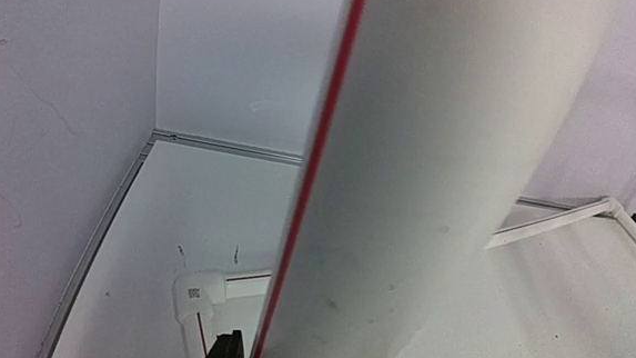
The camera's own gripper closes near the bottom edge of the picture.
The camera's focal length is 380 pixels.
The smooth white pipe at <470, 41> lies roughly 8.9 cm from the fingertips.
